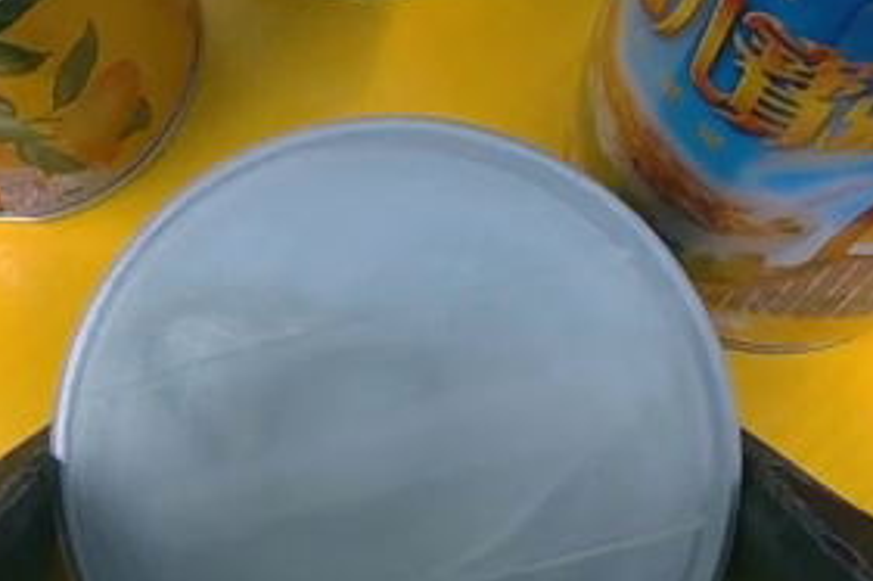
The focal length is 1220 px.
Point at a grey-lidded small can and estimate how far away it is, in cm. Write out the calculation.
Position in the image: (399, 436)
Edges: (65, 528), (731, 403)
Span in the image = √((731 - 65)² + (528 - 403)²) = 678 px
Physical span ≈ 6.6 cm
Depth = focal length × physical span / span in the image = 1220 × 6.6 / 678 = 11.9 cm
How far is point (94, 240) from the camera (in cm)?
20.0
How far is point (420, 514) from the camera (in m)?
0.116
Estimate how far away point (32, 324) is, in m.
0.197
